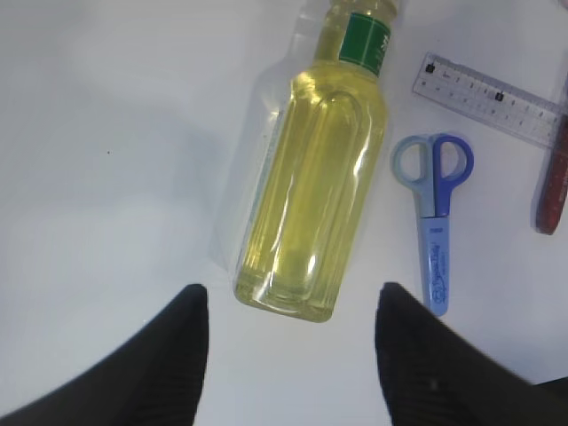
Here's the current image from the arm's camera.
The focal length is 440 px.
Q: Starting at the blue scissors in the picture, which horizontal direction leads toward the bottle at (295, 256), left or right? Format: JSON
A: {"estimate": "left"}
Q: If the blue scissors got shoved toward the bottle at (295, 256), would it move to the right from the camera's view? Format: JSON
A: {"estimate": "no"}
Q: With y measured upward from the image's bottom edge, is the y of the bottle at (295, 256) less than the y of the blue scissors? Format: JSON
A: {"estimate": "yes"}
